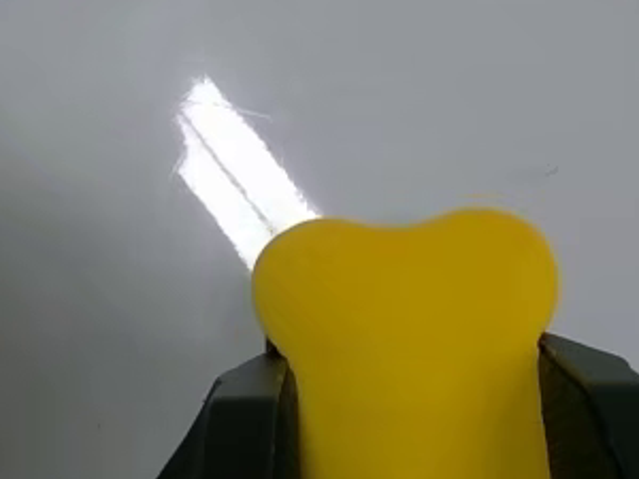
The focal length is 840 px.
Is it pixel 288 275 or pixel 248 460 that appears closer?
pixel 248 460

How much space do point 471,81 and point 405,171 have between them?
0.062 ft

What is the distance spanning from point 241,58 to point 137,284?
1.50 inches

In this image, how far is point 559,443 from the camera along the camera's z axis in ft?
0.28

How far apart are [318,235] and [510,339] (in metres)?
0.03

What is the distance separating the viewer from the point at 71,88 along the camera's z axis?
0.409 feet

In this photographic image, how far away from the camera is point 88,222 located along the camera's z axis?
0.386 feet

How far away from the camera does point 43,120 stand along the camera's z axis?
0.402ft

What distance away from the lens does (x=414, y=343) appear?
9.6 cm

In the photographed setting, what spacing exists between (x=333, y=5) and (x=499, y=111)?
3.0 centimetres

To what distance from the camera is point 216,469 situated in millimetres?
70

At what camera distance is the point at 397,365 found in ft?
0.31

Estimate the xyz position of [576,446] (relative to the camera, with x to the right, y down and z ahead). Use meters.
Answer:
(0.025, 0.020, 0.079)

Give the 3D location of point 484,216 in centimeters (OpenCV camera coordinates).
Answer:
(2.1, -0.3, 10.8)

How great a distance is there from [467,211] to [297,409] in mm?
36

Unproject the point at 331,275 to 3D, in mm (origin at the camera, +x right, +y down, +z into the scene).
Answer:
(1, 4, 101)

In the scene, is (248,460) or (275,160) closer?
(248,460)

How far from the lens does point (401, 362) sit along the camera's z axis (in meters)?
0.10

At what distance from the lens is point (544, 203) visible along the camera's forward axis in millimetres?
123
